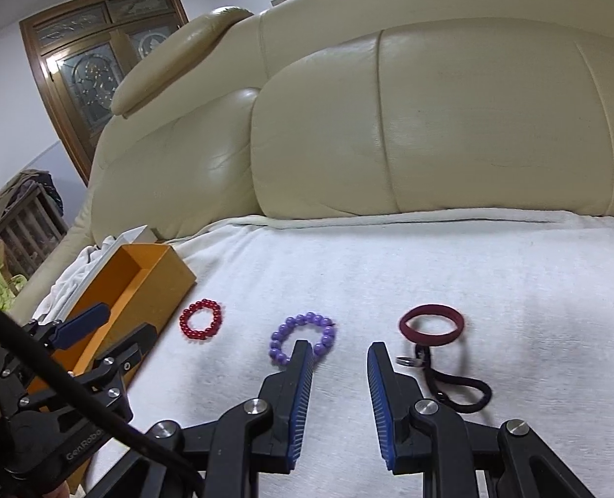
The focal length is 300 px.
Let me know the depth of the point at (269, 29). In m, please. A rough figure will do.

0.50 metres

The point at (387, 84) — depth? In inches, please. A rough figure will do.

12 inches

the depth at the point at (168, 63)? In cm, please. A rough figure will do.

59 centimetres

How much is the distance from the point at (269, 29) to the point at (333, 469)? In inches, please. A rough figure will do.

27 inches

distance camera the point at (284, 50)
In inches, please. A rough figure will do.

19 inches

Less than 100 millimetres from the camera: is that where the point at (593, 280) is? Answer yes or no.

no

